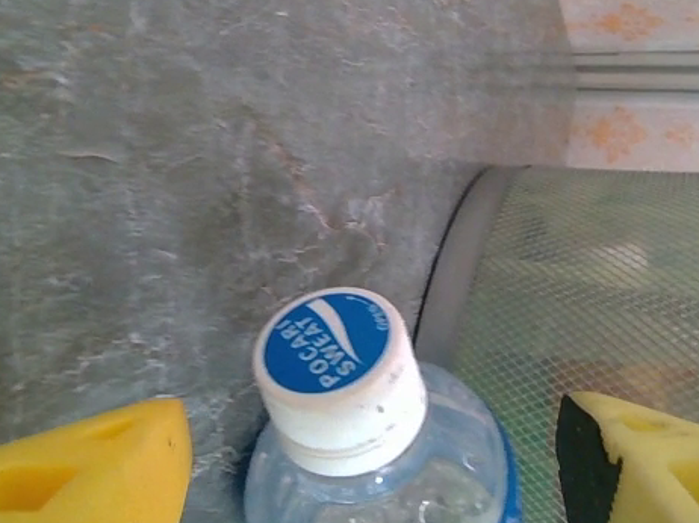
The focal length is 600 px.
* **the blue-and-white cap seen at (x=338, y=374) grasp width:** 2.8 cm.
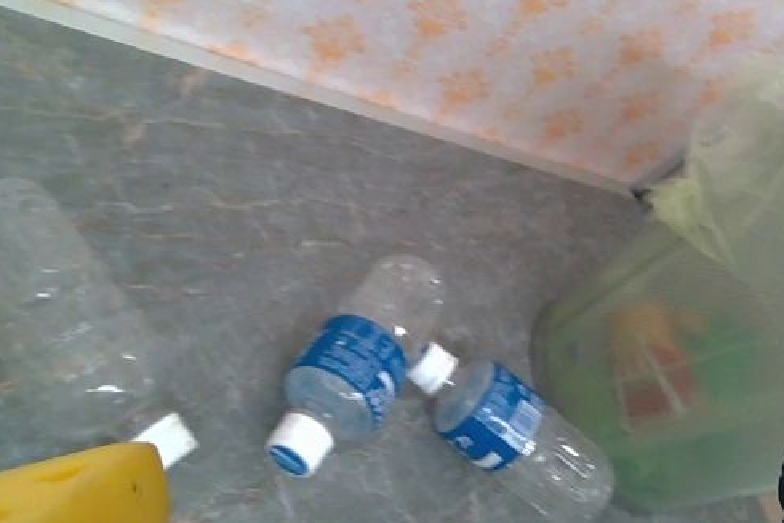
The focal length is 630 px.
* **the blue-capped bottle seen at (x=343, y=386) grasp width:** 5.8 cm.
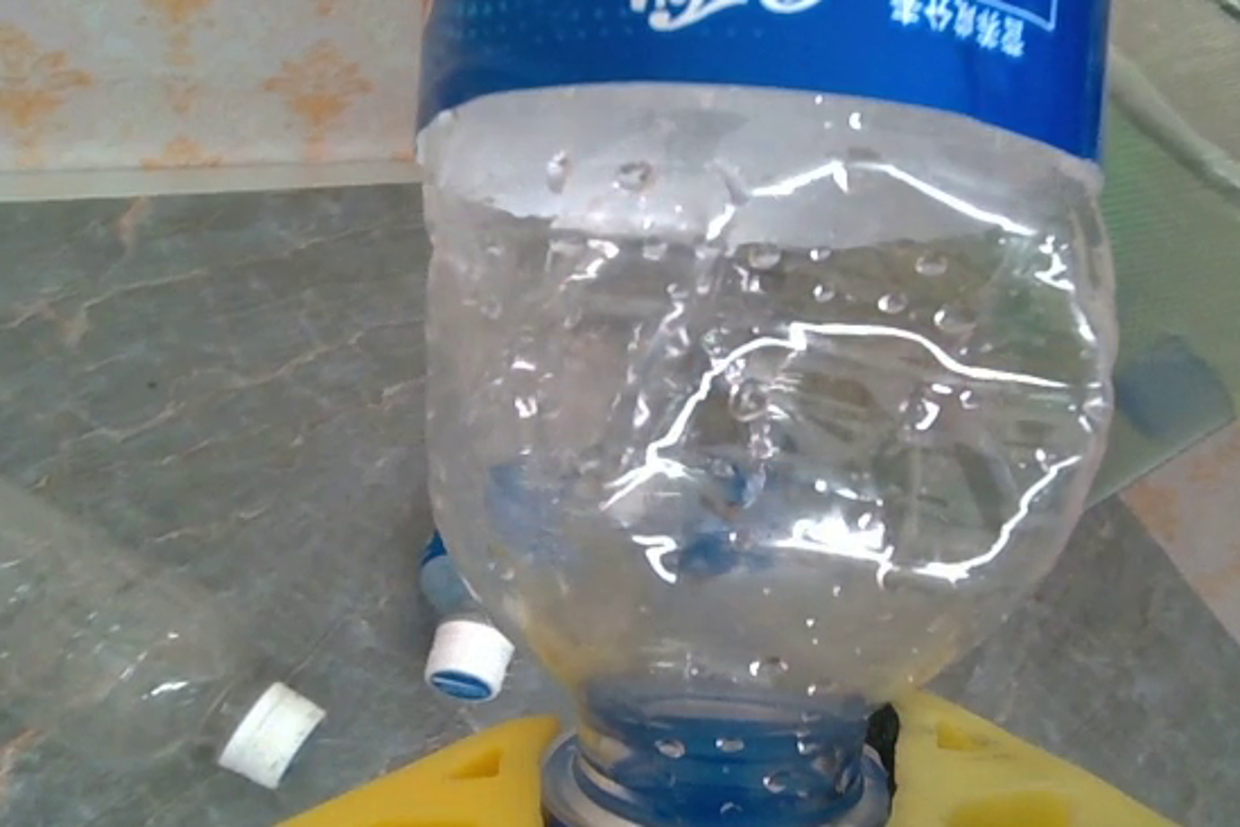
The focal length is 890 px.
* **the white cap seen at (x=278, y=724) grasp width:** 2.0 cm.
